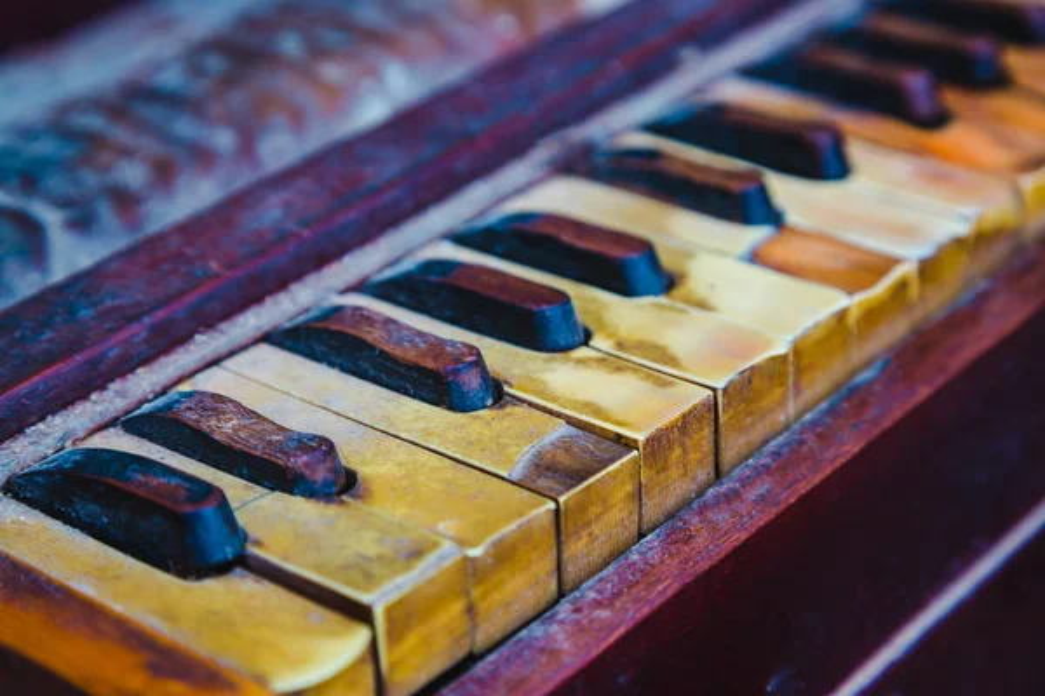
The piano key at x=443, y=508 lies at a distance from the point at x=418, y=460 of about 27 mm.
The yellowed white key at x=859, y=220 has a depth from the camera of 810 mm.
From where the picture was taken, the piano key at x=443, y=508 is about 647 mm away.
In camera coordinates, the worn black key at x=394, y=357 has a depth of 706 mm.
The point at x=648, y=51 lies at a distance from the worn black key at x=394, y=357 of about 257 mm.
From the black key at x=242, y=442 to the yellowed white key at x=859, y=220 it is 248 mm.
